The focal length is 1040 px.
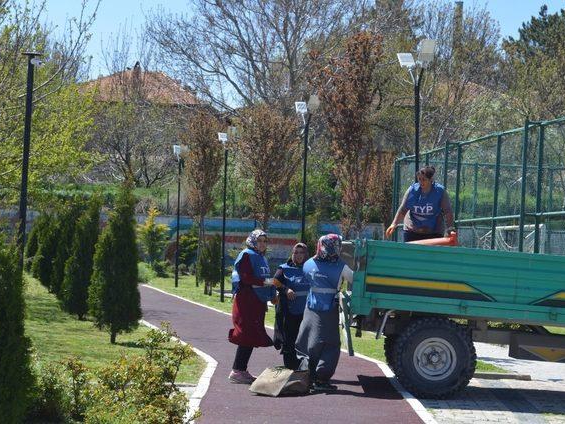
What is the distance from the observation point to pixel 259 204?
3371cm

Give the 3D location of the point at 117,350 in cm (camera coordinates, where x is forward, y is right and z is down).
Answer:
(1549, -247, 207)

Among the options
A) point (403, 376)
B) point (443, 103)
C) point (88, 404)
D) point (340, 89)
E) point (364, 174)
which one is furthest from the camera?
point (443, 103)

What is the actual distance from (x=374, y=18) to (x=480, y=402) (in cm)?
3498

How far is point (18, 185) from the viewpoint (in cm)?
2239

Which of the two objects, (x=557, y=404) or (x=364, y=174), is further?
(x=364, y=174)

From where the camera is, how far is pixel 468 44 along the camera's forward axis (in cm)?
4004

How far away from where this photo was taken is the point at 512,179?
1741cm

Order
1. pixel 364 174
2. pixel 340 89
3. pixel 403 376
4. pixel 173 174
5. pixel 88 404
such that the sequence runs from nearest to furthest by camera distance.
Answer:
pixel 88 404 → pixel 403 376 → pixel 340 89 → pixel 364 174 → pixel 173 174

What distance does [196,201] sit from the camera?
126 ft

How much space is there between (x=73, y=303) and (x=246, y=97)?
2632cm

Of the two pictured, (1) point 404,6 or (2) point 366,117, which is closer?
(2) point 366,117

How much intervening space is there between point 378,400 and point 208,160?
27.0 m

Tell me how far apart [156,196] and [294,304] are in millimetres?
36478

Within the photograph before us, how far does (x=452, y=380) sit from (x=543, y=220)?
5139mm

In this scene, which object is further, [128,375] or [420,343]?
[420,343]

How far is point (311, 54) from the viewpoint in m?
32.2

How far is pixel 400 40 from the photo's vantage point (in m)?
43.6

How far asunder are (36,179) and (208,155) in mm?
14852

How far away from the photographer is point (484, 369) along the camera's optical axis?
14542 mm

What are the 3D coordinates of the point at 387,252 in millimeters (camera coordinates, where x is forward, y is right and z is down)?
(11542, 1169, 451)

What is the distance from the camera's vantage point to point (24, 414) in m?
8.15

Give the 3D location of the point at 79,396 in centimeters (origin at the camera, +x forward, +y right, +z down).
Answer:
(907, -178, 162)
